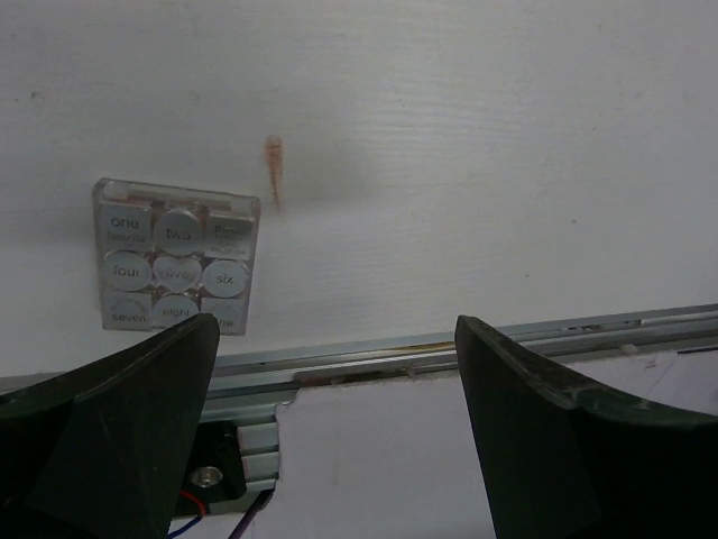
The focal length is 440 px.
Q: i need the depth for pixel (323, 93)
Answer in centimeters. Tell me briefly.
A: Close to 17.7 cm.
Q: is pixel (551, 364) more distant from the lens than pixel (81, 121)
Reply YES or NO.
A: NO
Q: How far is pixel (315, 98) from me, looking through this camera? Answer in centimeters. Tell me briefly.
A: 17.7 cm from the camera.
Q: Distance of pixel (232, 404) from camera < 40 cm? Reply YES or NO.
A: YES
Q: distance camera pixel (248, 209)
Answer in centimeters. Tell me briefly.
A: About 19.3 cm.
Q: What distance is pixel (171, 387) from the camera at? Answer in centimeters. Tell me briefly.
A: 11.2 cm or so.
